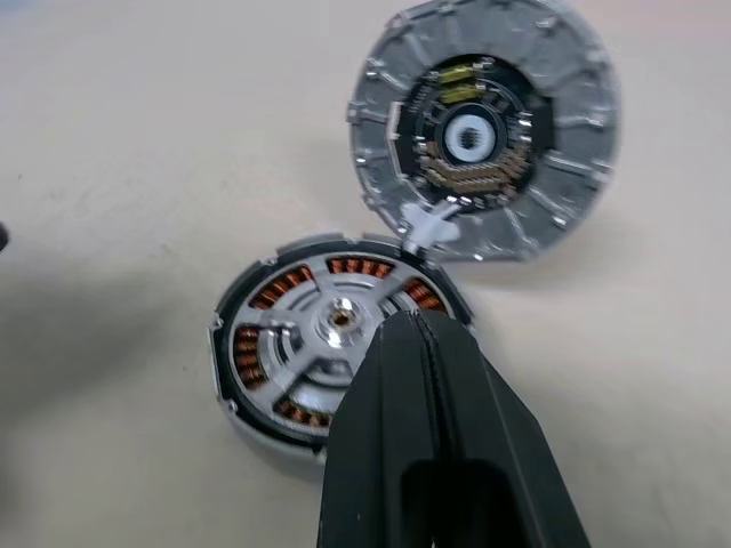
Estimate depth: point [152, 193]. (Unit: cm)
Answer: It's about 26.2 centimeters away.
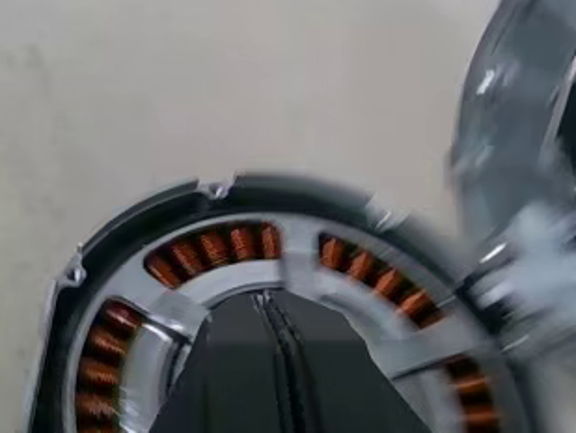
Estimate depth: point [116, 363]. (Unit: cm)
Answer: It's about 12.2 centimeters away.
